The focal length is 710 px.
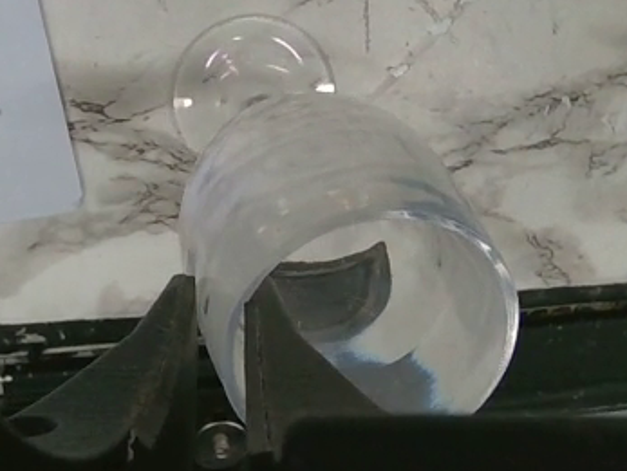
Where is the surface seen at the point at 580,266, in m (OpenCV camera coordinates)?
(0.135, 0.015, 0.372)

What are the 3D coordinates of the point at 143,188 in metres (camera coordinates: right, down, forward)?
(-0.073, -0.020, 0.299)

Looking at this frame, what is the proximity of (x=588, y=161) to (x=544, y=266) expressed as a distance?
5.7cm

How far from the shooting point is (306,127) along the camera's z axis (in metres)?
0.154

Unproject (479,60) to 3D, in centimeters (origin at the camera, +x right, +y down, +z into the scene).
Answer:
(7.1, -7.6, 30.8)

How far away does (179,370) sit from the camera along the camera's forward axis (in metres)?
0.103

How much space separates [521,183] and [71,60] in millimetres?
210

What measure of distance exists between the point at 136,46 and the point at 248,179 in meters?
0.154

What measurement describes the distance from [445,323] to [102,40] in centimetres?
18.5

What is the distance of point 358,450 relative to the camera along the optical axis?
3.4 cm

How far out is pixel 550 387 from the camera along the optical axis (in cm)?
40.1

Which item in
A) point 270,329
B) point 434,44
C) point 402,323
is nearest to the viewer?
point 270,329

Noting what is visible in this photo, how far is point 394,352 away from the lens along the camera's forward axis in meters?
0.161

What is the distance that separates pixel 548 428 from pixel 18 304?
1.020 feet

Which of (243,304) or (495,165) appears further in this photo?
(495,165)

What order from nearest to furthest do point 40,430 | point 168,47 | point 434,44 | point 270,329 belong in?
1. point 40,430
2. point 270,329
3. point 168,47
4. point 434,44

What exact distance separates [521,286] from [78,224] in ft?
0.721

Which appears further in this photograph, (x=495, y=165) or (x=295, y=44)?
(x=495, y=165)

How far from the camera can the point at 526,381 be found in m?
0.395

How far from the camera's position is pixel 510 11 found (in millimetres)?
302

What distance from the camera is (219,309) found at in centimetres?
12.9

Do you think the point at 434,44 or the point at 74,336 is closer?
the point at 434,44

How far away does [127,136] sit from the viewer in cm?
28.7
